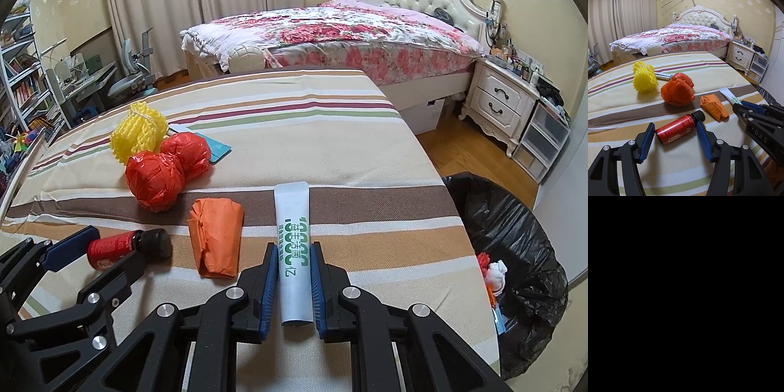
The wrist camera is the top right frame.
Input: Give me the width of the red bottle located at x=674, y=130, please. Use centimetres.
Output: 2.3 centimetres
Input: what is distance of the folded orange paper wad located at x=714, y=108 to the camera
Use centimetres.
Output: 13.8 centimetres
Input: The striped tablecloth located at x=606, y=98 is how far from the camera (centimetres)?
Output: 18.1 centimetres
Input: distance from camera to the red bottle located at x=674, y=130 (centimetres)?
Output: 10.8 centimetres
